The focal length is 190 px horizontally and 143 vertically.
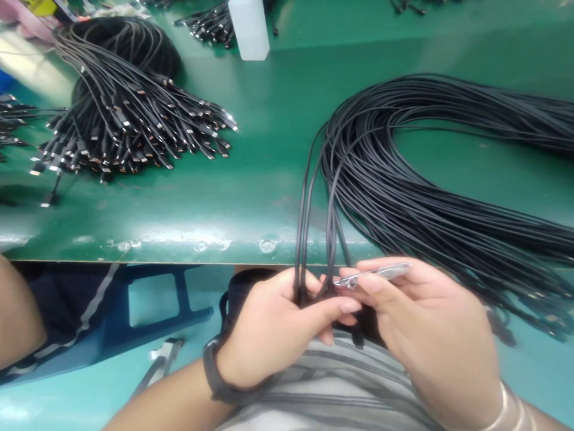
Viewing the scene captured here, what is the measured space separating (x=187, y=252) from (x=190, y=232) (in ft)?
0.108

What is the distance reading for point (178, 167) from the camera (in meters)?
0.287

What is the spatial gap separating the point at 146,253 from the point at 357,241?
0.849ft

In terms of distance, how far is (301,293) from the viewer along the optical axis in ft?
0.528

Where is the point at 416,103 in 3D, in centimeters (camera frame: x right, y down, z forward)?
(19.3, -22.4, 28.9)

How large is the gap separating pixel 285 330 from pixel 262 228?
137mm

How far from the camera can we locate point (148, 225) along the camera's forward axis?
0.246 m

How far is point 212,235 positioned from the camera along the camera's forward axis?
236 mm

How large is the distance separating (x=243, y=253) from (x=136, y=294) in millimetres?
1161

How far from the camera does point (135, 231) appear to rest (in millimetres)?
243

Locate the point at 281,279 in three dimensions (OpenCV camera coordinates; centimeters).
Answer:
(-0.5, 7.2, 15.9)

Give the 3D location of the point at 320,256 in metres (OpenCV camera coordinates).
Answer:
(0.037, 0.062, 0.218)

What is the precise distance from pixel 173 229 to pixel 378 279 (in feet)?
0.792

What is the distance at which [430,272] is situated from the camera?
5.52 inches

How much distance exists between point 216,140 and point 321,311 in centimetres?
32.3

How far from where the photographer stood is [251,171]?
0.282m

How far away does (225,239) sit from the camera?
0.232 m

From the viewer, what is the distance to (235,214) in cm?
24.8
